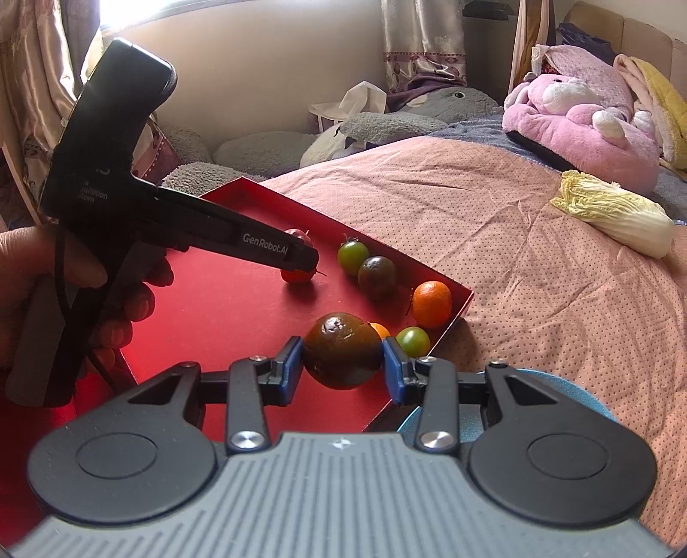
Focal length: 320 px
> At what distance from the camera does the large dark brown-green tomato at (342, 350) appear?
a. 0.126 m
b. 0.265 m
a
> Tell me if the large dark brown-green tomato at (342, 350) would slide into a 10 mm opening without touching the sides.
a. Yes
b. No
b
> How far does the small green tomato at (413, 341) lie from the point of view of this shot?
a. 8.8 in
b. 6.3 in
a
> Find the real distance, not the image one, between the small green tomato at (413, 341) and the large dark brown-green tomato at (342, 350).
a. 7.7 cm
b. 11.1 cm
b
